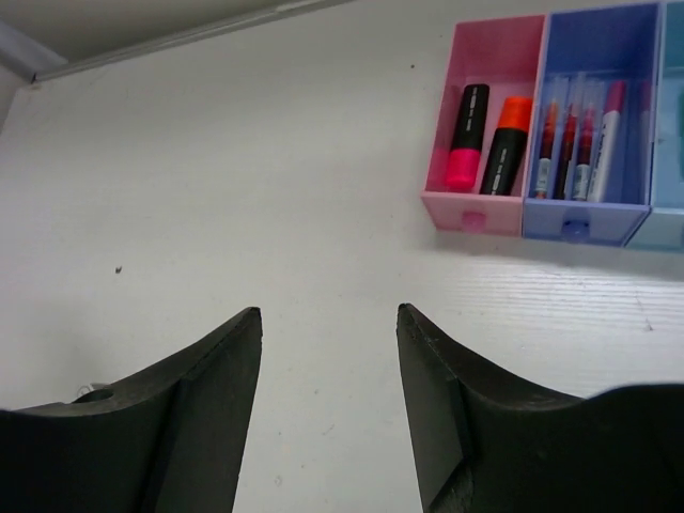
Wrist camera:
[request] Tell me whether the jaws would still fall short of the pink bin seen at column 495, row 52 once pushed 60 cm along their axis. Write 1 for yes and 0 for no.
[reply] 0
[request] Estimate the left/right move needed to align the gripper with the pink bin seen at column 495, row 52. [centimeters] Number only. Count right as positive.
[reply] 14
